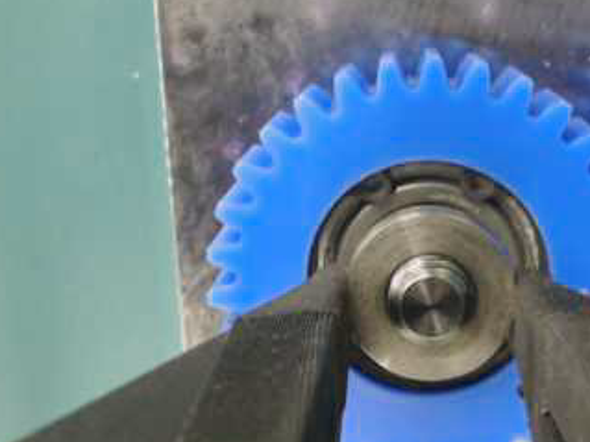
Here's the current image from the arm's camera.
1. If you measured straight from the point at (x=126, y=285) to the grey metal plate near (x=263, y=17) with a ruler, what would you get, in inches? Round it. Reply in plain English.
Between the point at (x=126, y=285) and the grey metal plate near (x=263, y=17), the distance is 3 in.
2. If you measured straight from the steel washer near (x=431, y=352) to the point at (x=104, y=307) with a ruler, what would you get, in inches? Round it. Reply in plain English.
Between the steel washer near (x=431, y=352) and the point at (x=104, y=307), the distance is 4 in.
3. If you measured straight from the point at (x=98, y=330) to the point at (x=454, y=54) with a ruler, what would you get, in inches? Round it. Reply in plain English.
Between the point at (x=98, y=330) and the point at (x=454, y=54), the distance is 4 in.
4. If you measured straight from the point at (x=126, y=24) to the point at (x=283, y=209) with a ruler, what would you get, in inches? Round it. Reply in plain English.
Between the point at (x=126, y=24) and the point at (x=283, y=209), the distance is 3 in.
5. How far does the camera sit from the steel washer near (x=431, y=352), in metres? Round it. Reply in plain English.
Relative to the camera, the steel washer near (x=431, y=352) sits at a depth of 0.18 m.
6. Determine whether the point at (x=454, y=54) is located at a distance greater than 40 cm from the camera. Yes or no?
No
